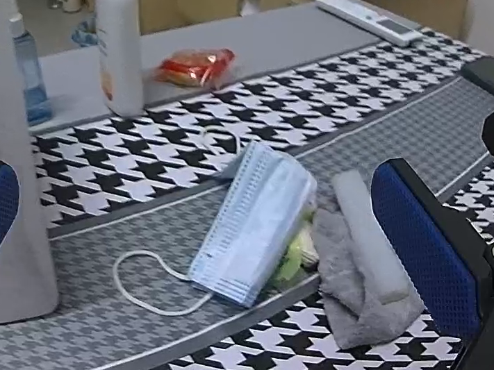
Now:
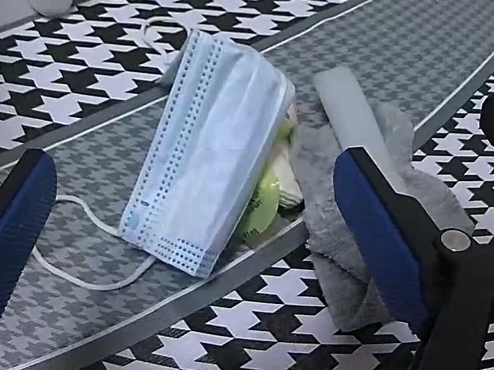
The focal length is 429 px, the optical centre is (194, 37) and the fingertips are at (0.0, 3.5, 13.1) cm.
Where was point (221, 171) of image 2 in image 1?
[264, 235]
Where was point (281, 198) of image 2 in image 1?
[303, 257]
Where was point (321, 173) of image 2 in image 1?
[332, 242]
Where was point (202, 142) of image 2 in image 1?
[252, 216]
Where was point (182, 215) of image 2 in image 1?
[235, 263]
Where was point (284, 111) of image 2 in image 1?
[309, 199]
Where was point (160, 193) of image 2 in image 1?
[220, 248]
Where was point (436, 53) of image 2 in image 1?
[431, 161]
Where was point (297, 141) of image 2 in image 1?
[317, 221]
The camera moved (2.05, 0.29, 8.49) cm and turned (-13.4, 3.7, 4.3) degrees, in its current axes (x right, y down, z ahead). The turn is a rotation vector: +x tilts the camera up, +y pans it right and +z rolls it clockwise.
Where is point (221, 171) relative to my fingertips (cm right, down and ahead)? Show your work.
In image 1: (264, 235)
Lens distortion: too large to triangulate
Estimated depth ≈ 15.8 cm
Right of the camera ≈ 1.1 cm
Down from the camera ≈ 5.1 cm
Offset = (right, down, depth) − fingertips = (1.1, 5.1, 15.8) − (0.0, 3.5, 13.1) = (1.1, 1.6, 2.7) cm
Would closing now pinch that exact spot? no
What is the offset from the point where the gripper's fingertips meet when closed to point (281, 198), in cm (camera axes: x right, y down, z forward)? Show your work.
In image 1: (303, 257)
Lens distortion: too large to triangulate
Estimated depth ≈ 16.7 cm
Right of the camera ≈ 3.6 cm
Down from the camera ≈ 6.7 cm
Offset = (right, down, depth) − fingertips = (3.6, 6.7, 16.7) − (0.0, 3.5, 13.1) = (3.6, 3.2, 3.6) cm
Would closing now pinch that exact spot? no
